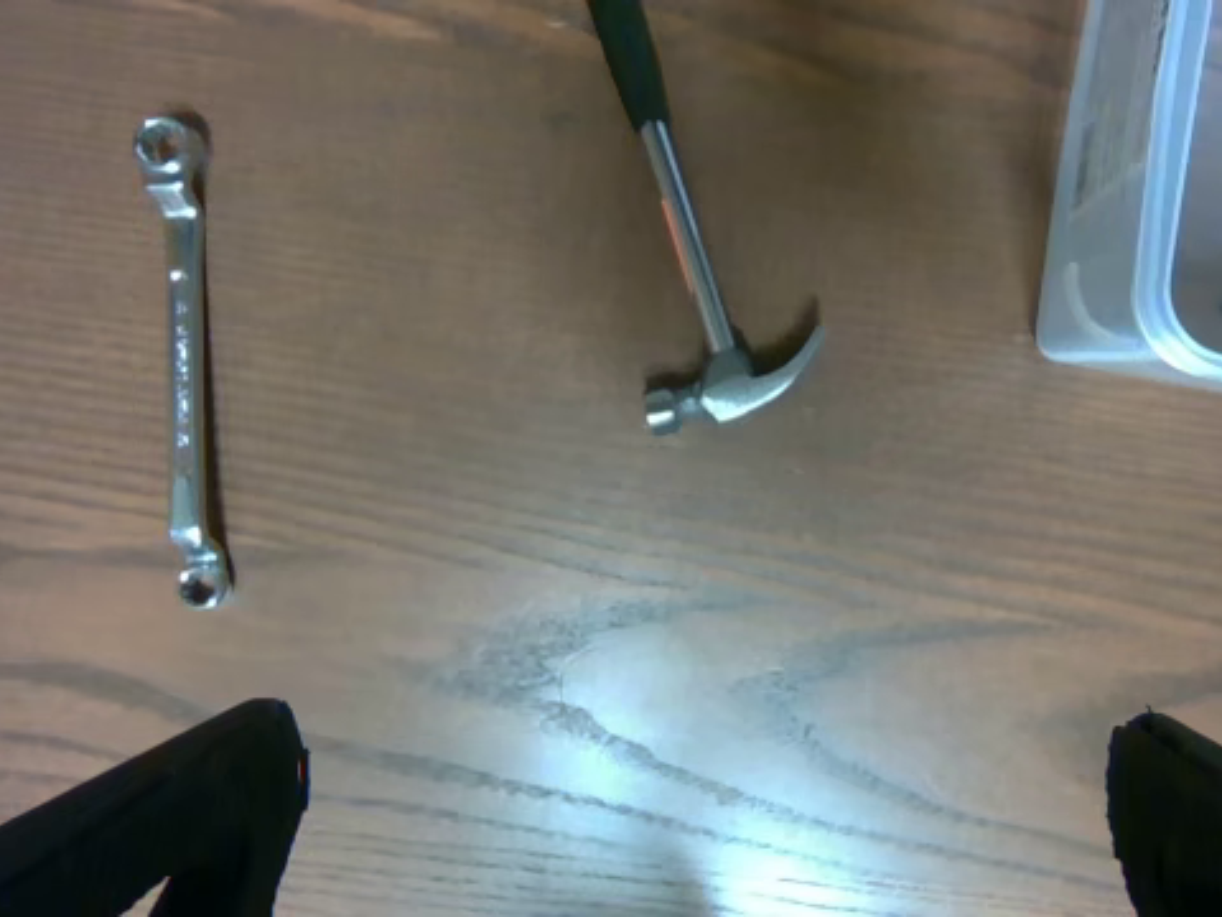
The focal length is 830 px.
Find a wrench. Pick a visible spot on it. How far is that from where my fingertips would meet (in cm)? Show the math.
Where the fingertips would meet: pixel (699, 752), depth ≈ 9.5 cm
Wrench: pixel (174, 154), depth ≈ 28.1 cm
Ahead = object depth - fingertip depth = 28.1 - 9.5 = 18.6 cm
Right of the fingertips ≈ -18.2 cm
Down from the fingertips ≈ -13.9 cm
Straight-line distance = √(ahead² + right² + down²) = √(18.6² + (-18.2)² + (-13.9)²) = 29.5 cm
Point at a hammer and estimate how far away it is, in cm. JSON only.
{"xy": [729, 393], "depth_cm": 27.5}
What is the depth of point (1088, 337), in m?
0.249
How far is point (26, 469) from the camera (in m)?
0.286
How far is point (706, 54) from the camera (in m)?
0.285
